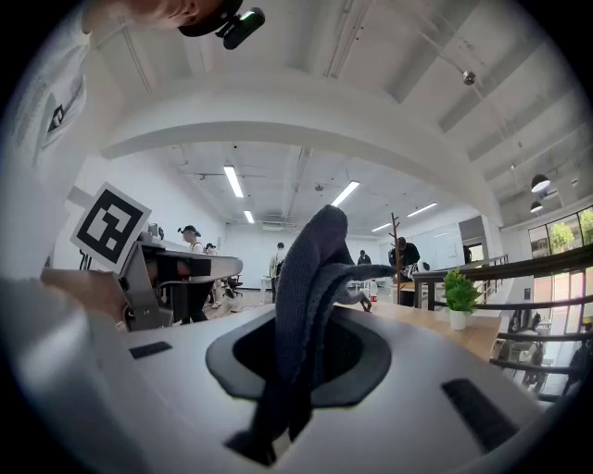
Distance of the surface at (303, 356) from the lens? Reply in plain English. I'd say 7 centimetres.
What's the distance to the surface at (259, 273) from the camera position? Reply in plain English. Around 541 centimetres.
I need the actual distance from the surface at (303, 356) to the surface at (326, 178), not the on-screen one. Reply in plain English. The distance is about 423 centimetres.
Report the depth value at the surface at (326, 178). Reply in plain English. It's about 385 centimetres away.
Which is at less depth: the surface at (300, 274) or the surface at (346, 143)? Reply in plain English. The surface at (300, 274) is nearer the lens.
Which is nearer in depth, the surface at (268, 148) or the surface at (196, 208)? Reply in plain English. I'd say the surface at (268, 148).
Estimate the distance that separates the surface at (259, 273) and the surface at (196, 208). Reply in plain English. About 330 centimetres apart.
